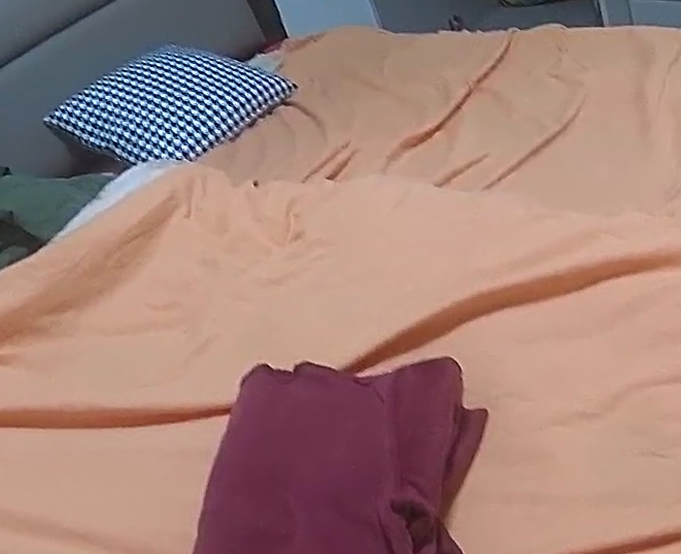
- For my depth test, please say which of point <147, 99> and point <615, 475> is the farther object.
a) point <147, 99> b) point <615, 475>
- a
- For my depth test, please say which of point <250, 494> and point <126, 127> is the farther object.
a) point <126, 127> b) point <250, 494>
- a
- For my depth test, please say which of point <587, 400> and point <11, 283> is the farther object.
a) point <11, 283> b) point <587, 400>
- a
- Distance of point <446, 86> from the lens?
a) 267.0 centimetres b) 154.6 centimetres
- b
